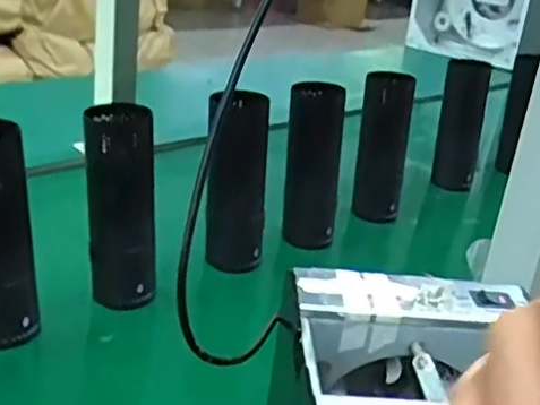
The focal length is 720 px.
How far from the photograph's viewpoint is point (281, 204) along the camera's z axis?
779 millimetres

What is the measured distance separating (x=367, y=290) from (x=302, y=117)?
399mm

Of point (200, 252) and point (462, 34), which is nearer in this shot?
point (200, 252)

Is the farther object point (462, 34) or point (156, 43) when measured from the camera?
point (156, 43)

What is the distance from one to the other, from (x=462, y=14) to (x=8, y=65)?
1210 mm

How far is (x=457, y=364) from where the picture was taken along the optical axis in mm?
364

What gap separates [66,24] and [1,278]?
1751 mm

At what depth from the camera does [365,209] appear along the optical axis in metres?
0.86

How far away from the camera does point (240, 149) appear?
676mm

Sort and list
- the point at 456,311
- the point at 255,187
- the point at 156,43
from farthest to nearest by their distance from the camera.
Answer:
the point at 156,43, the point at 255,187, the point at 456,311

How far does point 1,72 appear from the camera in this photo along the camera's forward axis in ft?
6.37

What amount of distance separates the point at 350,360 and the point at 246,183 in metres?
0.35

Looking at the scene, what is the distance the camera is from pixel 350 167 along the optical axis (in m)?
0.86

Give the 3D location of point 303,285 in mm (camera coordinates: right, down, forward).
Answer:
(17, 42, 366)

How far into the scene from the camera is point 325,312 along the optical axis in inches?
13.73

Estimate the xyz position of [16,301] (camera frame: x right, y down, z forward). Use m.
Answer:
(-0.192, 0.075, 0.541)

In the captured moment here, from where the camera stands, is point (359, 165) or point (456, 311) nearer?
point (456, 311)

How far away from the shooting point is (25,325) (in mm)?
549

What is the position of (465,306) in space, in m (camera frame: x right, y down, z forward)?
(0.099, 0.052, 0.366)

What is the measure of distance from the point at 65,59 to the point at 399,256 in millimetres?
1513

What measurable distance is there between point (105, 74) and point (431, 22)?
4.083ft

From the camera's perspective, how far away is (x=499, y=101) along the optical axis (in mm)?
1553

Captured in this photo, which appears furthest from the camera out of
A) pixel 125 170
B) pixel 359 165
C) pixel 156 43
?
pixel 156 43
